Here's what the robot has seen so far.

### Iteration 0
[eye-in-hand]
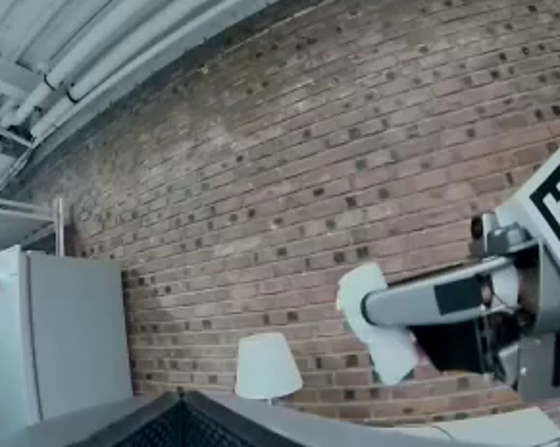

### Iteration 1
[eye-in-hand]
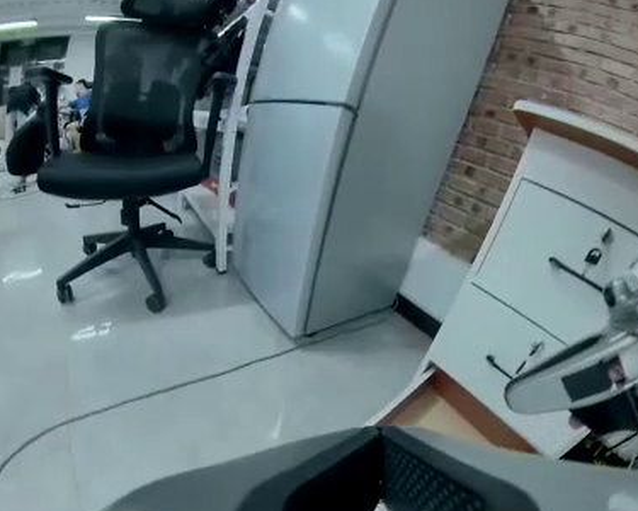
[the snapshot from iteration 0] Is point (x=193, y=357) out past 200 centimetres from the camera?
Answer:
Nope.
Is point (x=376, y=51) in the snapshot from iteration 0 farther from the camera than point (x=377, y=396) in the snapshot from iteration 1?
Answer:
Yep.
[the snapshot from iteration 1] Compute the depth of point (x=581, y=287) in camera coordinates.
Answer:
Around 24.9 centimetres.
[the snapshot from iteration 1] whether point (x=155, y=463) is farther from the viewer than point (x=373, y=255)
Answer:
Nope.
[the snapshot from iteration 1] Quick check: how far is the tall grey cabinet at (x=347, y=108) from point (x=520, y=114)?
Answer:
Around 34.9 centimetres.
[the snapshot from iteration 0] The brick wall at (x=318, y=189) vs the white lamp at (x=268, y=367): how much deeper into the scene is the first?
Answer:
Around 26.1 centimetres.
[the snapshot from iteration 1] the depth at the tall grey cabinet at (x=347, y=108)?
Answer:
Around 53.0 centimetres.
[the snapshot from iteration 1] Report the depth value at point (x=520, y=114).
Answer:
Around 28.1 centimetres.
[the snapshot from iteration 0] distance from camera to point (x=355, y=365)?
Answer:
Around 95.6 centimetres.
